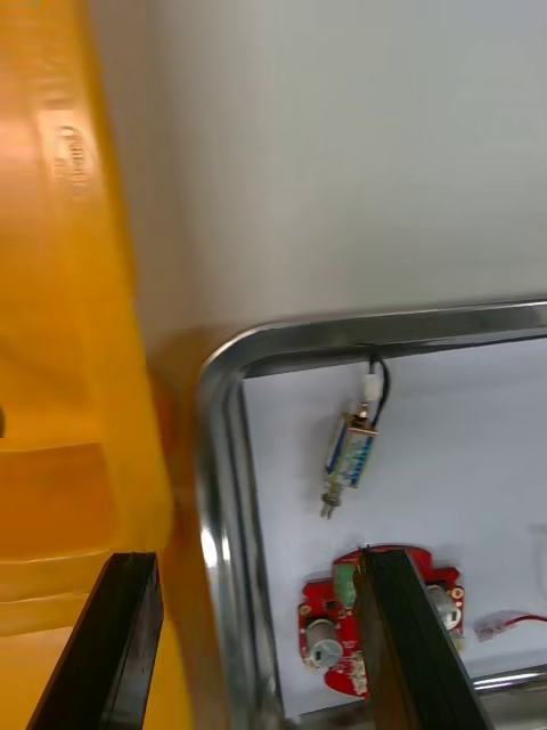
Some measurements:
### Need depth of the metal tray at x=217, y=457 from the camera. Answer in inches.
Approximately 7.1 inches.

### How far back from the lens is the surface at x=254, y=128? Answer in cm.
Looks like 17.2 centimetres.

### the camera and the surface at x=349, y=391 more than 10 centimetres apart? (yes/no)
yes

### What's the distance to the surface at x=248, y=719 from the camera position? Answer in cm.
I'd say 22.8 centimetres.

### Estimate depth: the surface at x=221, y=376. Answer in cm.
Around 16.8 centimetres.

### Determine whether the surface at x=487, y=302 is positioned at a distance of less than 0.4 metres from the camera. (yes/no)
yes

